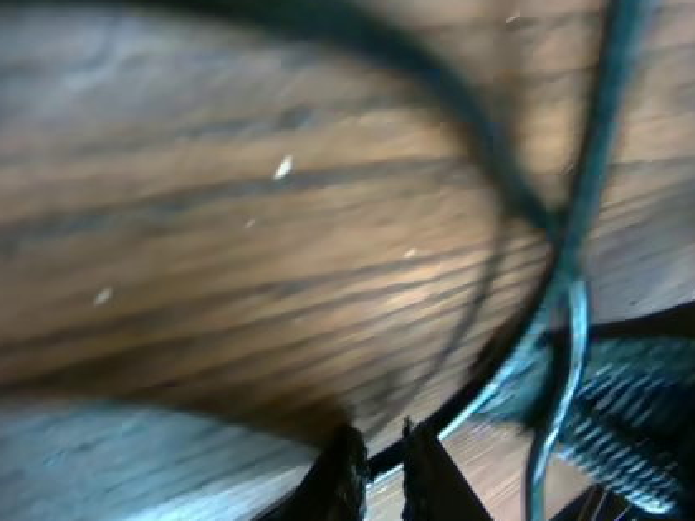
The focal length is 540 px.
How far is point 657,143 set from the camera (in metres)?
0.094

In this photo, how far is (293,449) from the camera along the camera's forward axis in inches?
3.46

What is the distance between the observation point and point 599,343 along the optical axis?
106 millimetres

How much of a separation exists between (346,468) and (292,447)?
0.012 metres

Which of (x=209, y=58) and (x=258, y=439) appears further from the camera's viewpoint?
(x=258, y=439)

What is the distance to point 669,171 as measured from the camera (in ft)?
0.348

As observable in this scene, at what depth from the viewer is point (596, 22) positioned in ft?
0.208

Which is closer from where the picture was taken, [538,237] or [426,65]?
[426,65]

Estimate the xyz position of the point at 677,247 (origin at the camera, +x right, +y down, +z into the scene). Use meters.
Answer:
(0.092, -0.004, 0.142)

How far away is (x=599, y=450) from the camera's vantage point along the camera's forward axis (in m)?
0.121

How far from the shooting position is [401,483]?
125mm

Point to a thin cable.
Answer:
[474, 397]

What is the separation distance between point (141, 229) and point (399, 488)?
0.102 meters

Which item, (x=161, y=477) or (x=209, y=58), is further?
(x=161, y=477)

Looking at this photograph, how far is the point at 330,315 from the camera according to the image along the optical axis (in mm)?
71

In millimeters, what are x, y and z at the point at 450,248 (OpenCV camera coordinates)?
(15, -2, 77)

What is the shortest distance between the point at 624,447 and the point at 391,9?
116 mm

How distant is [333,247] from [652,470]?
4.29 inches
